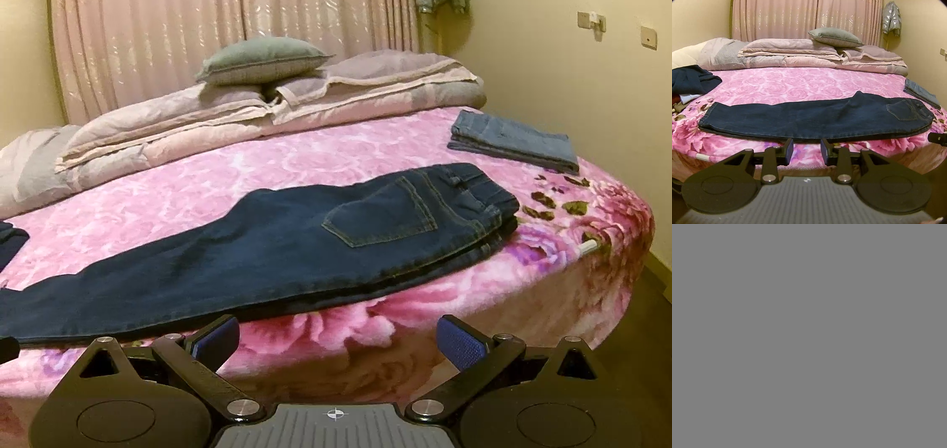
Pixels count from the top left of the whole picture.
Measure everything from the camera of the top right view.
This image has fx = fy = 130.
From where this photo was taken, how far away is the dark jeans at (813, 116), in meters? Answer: 0.37 meters.
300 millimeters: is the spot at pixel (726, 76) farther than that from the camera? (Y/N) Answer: Y.
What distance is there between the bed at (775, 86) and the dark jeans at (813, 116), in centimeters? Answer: 30 centimeters.
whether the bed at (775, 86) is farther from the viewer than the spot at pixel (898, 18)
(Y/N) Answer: N.
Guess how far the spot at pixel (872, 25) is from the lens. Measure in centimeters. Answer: 164 centimeters.
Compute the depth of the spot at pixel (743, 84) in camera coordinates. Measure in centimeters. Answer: 58 centimeters.
